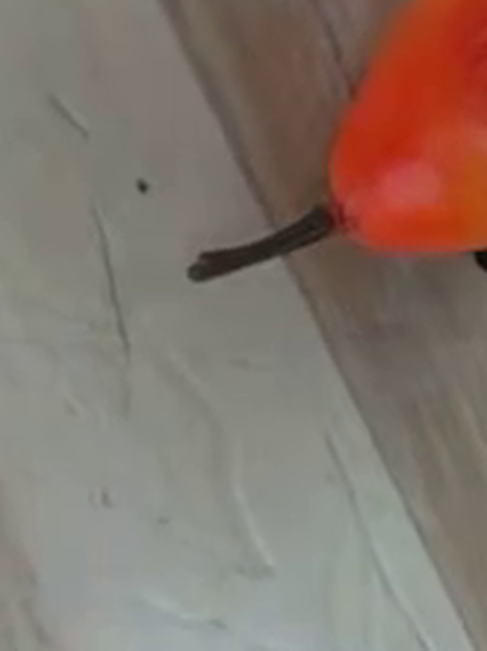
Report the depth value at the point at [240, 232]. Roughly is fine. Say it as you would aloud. four inches
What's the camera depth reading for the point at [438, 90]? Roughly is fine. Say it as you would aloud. three inches
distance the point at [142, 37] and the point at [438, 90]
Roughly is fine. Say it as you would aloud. one inch
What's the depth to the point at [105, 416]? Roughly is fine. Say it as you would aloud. four inches
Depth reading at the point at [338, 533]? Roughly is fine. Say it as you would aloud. four inches
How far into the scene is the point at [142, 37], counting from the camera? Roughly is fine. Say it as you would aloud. three inches
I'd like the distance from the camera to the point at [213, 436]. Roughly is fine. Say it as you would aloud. four inches
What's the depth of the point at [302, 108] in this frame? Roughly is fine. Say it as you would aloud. four inches
